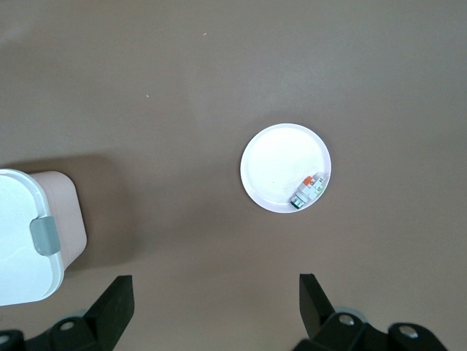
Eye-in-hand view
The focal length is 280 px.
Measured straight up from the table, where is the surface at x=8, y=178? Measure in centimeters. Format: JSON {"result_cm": 15.6}
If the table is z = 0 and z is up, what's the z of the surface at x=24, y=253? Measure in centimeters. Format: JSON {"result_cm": 15.6}
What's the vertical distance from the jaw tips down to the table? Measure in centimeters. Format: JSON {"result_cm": 43.8}
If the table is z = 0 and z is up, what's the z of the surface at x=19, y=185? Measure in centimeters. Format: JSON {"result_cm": 15.6}
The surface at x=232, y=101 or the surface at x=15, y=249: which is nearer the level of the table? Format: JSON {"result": "surface at x=232, y=101"}
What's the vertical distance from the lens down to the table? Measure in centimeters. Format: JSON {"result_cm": 58.8}
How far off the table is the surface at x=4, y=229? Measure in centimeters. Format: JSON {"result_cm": 15.6}
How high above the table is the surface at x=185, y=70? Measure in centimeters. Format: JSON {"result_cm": 0.0}
